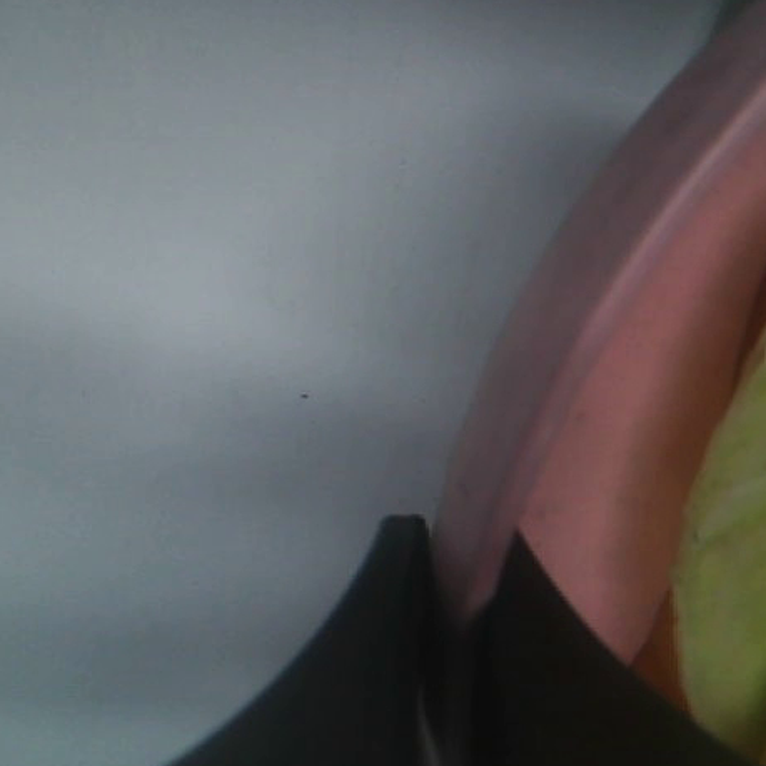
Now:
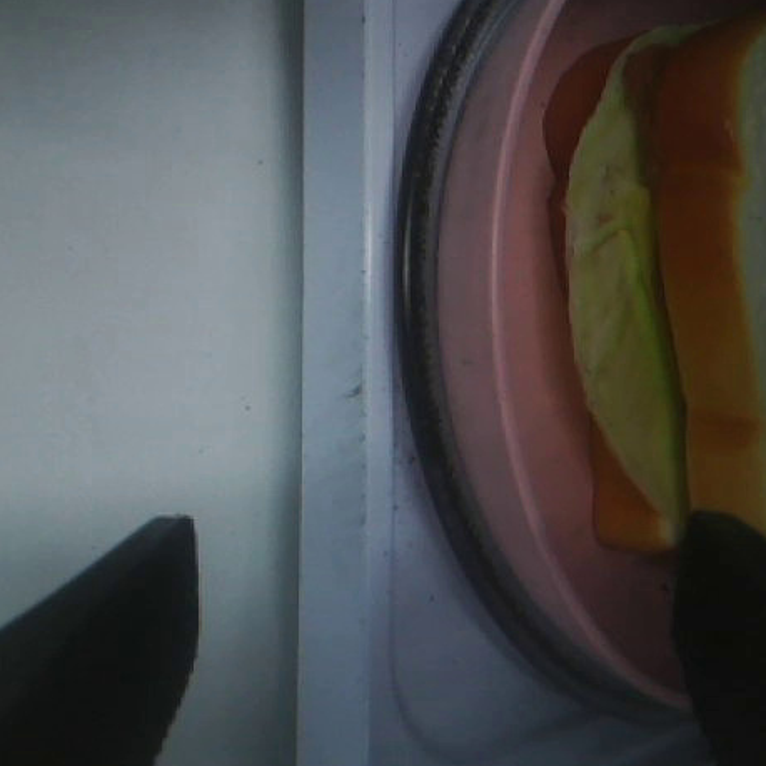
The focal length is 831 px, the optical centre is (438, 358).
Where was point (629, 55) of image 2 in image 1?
out of view
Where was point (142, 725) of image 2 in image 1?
on the gripper
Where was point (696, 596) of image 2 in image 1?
on the gripper
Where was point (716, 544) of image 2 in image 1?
on the gripper
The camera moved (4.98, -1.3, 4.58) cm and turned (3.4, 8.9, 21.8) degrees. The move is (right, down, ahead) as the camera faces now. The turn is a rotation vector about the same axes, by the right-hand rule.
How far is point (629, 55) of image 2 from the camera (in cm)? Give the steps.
Match in image 1: out of view, so can't triangulate
Depth ≈ 19.1 cm
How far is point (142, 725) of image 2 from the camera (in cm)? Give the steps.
Match in image 1: it moves with the camera, so can't triangulate
Depth ≈ 9.9 cm
